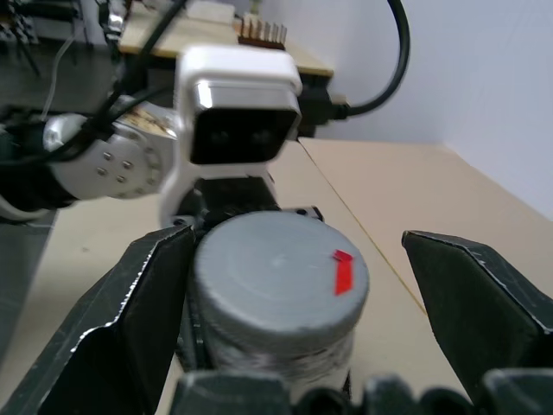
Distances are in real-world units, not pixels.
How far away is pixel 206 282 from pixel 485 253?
6.4 centimetres

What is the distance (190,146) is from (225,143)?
14 mm

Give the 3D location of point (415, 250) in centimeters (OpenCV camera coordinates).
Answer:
(3.9, 1.2, 9.4)

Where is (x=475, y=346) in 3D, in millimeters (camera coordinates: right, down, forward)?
(42, 29, 71)

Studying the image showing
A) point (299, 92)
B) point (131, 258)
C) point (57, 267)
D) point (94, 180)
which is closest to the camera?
point (131, 258)

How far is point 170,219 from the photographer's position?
17.8cm

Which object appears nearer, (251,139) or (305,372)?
(305,372)

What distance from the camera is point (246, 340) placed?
7.8cm

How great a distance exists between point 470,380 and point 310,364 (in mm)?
34

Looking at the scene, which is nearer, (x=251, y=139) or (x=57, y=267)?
(x=251, y=139)

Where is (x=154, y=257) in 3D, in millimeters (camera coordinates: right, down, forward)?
(-24, 11, 71)

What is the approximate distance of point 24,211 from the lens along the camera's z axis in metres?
0.241

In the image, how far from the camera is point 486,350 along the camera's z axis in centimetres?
6.7

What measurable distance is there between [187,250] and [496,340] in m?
0.073

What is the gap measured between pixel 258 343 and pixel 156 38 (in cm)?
11.7

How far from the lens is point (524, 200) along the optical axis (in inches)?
26.44

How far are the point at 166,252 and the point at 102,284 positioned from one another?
0.58 inches

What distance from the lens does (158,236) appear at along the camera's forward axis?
3.07 inches

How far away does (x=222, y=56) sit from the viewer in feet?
0.412

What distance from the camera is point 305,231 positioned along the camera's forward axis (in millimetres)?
103

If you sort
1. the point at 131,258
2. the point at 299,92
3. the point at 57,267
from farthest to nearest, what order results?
the point at 57,267, the point at 299,92, the point at 131,258

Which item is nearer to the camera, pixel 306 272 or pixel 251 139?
pixel 306 272

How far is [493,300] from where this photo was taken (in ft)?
0.215
